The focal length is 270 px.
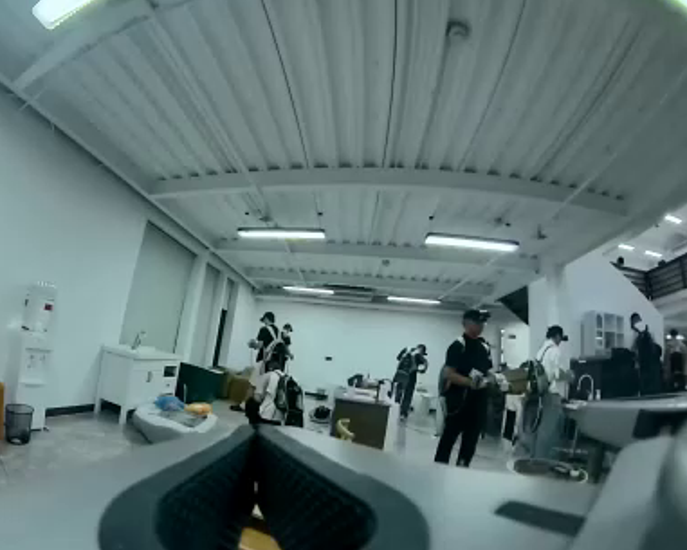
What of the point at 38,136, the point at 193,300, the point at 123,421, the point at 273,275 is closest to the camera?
the point at 38,136

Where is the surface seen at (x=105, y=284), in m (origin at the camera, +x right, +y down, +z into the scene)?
(-2.573, 0.065, 2.240)

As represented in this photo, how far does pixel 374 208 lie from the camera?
3453 millimetres

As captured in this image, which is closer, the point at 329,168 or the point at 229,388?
the point at 329,168

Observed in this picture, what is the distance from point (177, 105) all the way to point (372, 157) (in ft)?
5.871

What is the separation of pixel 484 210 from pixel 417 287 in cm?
269.2

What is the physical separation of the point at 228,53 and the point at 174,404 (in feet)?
10.705

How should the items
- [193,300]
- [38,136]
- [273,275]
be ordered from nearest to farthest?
[38,136] < [193,300] < [273,275]

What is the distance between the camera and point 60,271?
1.650 metres

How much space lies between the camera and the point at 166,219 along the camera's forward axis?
336.0cm

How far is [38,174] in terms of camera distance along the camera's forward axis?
1.354 m

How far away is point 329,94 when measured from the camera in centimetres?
187.6

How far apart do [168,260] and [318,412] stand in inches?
140.45

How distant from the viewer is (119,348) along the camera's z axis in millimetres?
2202

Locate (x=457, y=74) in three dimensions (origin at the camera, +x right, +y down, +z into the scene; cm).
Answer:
(84.4, -133.0, 168.4)

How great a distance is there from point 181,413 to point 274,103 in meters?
3.066

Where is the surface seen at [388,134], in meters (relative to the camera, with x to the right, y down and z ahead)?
(0.424, -1.176, 2.268)

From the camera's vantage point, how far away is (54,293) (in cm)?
138.8

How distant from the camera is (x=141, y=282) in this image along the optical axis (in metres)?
3.022

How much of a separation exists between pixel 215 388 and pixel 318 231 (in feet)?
9.920

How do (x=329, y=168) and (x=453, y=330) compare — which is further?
(x=453, y=330)

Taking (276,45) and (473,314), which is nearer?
(276,45)

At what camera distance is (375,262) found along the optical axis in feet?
16.845
